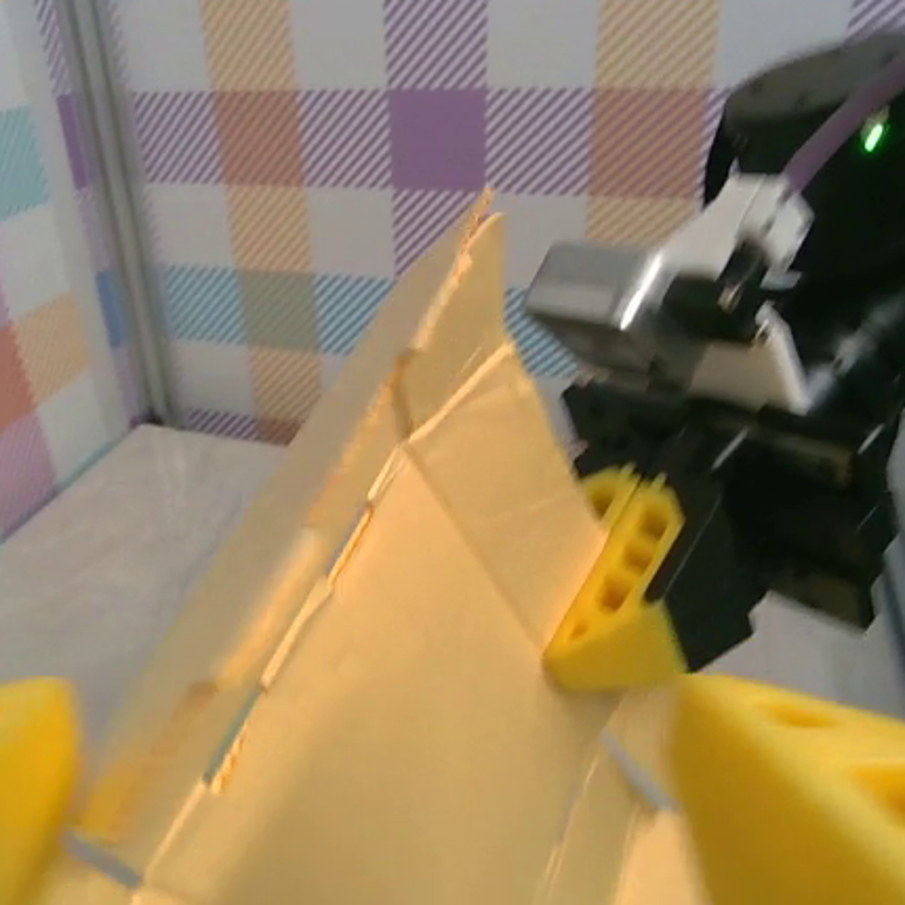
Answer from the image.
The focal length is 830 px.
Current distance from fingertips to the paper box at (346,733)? Roughly 8.3 cm
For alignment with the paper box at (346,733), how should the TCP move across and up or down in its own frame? Left: 0.4 cm / down: 6.2 cm
